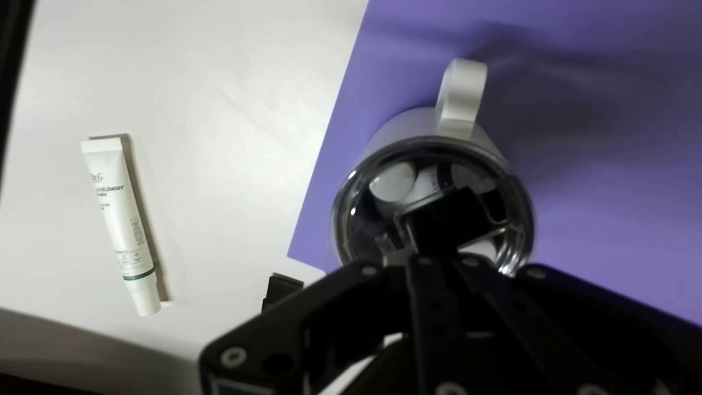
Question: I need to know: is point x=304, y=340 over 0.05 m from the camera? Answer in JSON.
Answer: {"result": true}

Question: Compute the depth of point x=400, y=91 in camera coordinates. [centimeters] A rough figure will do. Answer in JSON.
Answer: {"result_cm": 25}

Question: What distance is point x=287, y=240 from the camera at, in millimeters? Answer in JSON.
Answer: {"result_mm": 299}

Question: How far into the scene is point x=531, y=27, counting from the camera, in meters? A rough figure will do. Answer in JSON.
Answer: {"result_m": 0.22}

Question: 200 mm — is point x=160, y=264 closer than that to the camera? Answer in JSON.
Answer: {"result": false}

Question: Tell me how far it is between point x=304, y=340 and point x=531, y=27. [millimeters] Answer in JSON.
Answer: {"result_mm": 214}

